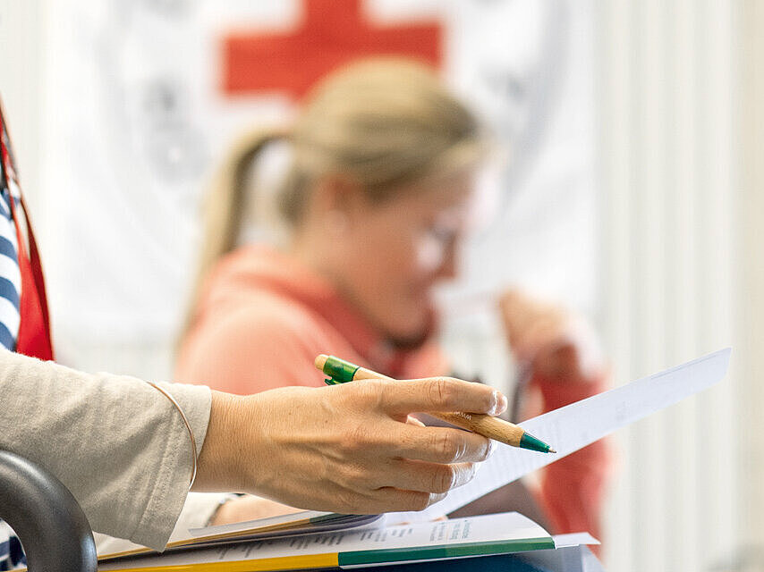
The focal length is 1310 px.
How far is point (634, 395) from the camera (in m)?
0.710
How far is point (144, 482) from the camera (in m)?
0.688
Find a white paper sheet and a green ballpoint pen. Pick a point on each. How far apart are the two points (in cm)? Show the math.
White paper sheet: at (583, 428), depth ≈ 71.2 cm
Green ballpoint pen: at (454, 418), depth ≈ 69.4 cm
Gap in the image plane ≈ 7.1 cm
Depth gap = 71.2 − 69.4 = 1.8 cm
Straight-line distance = √(gap in the image plane² + depth gap²) = √(7.1² + 1.8²) = 7.3 cm
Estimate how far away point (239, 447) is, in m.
0.700
